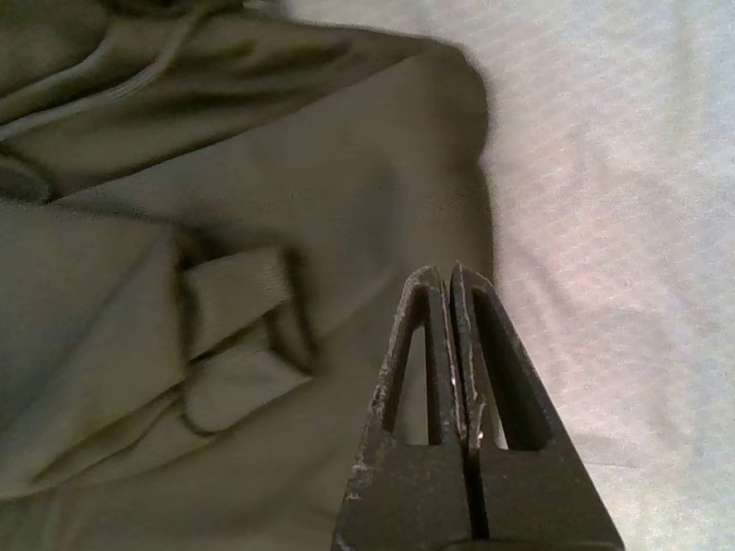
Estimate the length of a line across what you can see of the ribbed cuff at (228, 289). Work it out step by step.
True size ≈ 3.3 cm
Edge pixels: (215, 259), (245, 328)
Apparent size = √((245 - 215)² + (328 - 259)²) = 75 px
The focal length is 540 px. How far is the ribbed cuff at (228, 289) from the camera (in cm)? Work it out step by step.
Distance = focal length × true size / apparent size = 540 × 3.3 / 75 = 23.8 cm
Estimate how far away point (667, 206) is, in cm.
25.7
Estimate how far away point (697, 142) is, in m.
0.252
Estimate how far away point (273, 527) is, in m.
0.257
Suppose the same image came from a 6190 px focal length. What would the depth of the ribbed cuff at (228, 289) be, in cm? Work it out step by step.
Distance = focal length × true size / apparent size = 6190 × 3.3 / 75 = 272.4 cm
